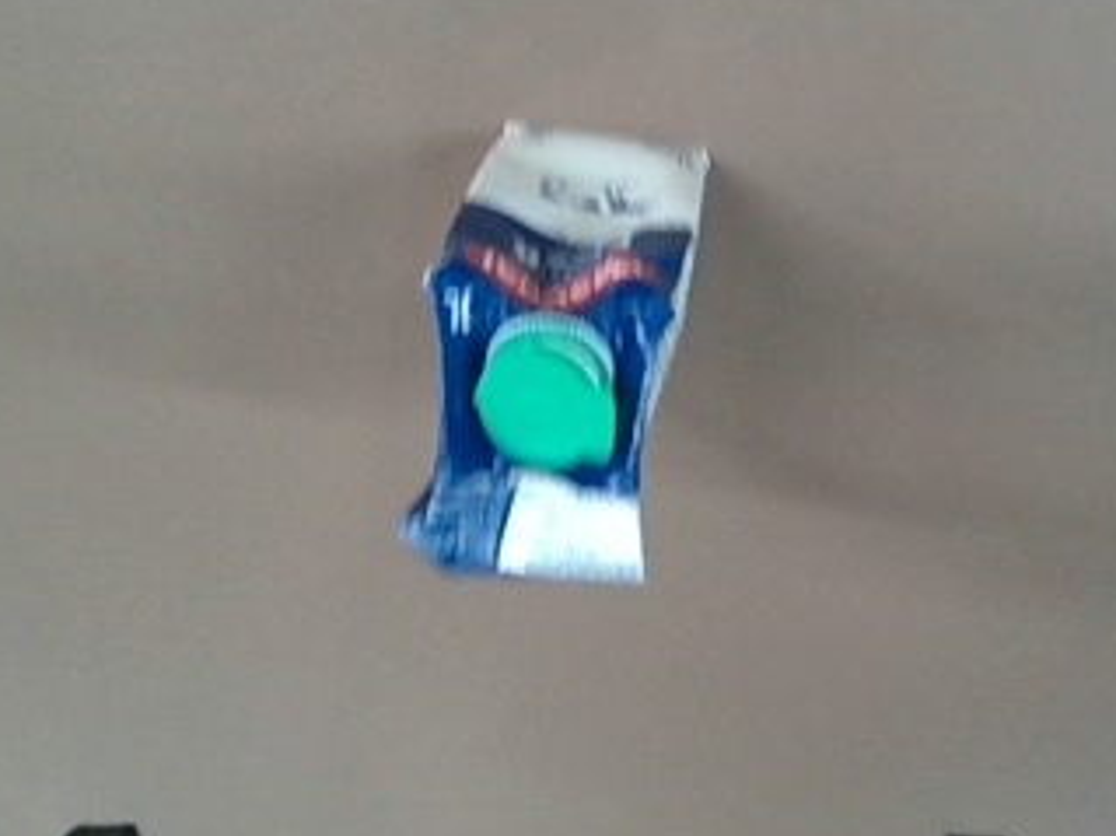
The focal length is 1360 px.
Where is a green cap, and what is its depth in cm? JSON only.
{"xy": [547, 407], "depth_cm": 32.1}
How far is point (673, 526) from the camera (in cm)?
55.1
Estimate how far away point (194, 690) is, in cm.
59.0
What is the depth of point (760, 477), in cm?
54.2
